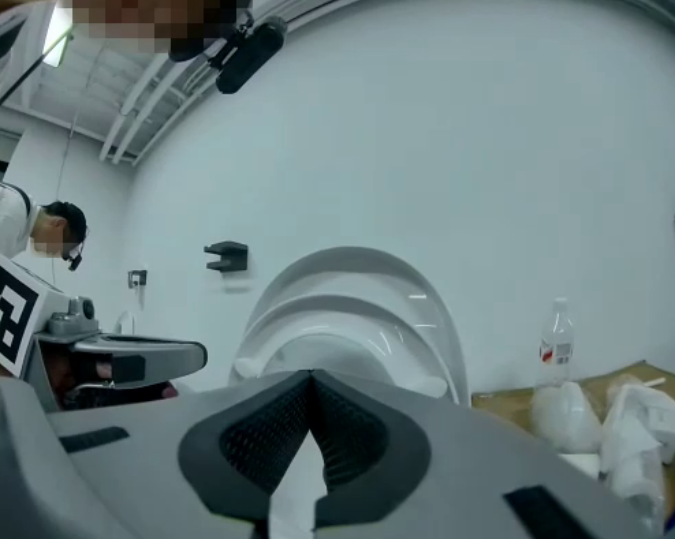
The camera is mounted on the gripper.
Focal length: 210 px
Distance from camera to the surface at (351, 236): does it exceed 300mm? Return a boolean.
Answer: True
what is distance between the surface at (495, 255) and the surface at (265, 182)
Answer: 807mm.
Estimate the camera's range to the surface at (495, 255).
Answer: 447mm.
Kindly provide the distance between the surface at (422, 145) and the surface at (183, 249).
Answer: 1194mm.
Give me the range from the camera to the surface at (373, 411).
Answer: 66mm.
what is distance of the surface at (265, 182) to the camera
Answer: 762mm.
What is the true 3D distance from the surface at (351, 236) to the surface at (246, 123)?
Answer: 892mm.
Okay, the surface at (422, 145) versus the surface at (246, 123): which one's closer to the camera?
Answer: The surface at (422, 145).
